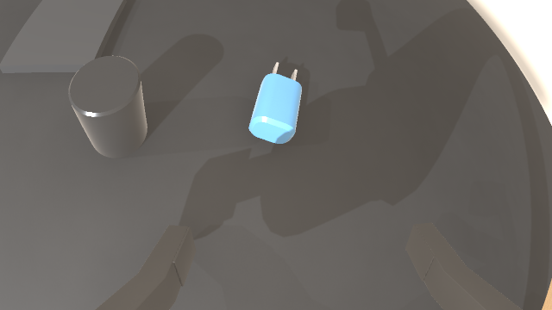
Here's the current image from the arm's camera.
extra camera distance the tile at pixel x=62, y=36 compared to the cylinder at pixel x=110, y=105: 0.037 metres.
measured depth of the plug at pixel x=276, y=108: 0.136 metres.
closest between the surface at x=137, y=100 and the surface at x=341, y=150: The surface at x=137, y=100.
the surface at x=215, y=85 or the surface at x=199, y=182 in front: The surface at x=199, y=182.
the surface at x=214, y=102 range from camera: 0.149 metres.
the surface at x=34, y=0 distance to camera: 0.132 metres.
